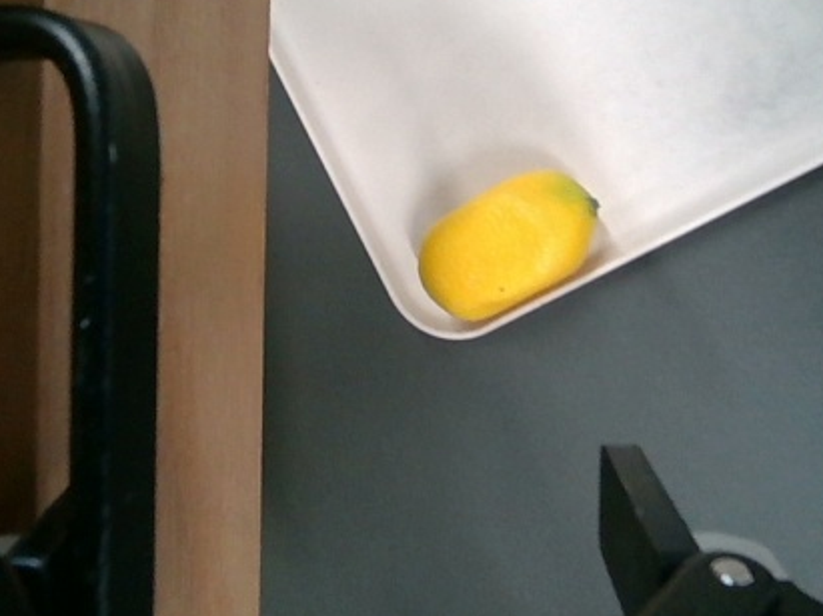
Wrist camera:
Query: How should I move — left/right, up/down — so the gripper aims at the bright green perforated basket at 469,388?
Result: There isn't a bright green perforated basket in this view.
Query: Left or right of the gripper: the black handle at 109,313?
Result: Left
